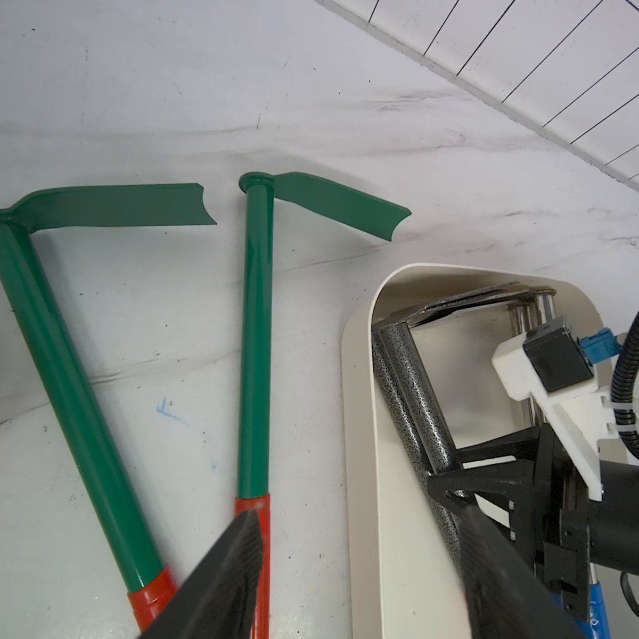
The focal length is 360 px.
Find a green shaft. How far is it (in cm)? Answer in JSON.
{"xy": [7, 240], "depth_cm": 21.6}
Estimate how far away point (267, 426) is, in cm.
26.3
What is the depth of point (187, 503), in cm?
25.0
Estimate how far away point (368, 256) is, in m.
0.344
